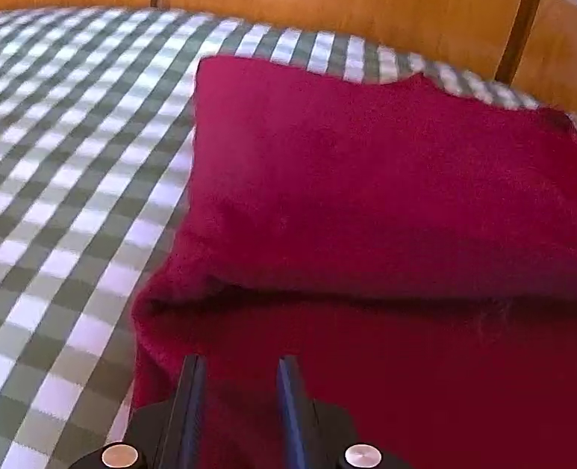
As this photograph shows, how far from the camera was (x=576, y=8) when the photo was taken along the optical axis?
1.258 feet

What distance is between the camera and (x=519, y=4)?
40.0 centimetres

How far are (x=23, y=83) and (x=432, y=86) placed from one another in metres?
0.31

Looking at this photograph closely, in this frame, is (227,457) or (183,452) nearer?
(183,452)

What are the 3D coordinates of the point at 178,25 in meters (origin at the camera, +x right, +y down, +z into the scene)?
(-0.095, -0.191, 0.380)

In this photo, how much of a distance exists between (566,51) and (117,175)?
0.48 metres

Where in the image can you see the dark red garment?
[451, 236]

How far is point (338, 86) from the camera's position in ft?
0.86

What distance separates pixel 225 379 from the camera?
0.489 ft

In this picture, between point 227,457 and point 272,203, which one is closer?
point 227,457

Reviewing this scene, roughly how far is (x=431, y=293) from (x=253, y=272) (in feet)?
0.24

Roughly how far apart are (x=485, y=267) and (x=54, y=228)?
0.19 meters

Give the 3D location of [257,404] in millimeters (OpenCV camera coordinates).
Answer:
(-10, 56, 144)

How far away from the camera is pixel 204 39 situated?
36.4cm

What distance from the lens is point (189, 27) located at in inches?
14.95

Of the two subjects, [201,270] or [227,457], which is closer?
[227,457]

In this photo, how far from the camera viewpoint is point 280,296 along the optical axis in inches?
6.96

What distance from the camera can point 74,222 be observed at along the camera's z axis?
0.20m
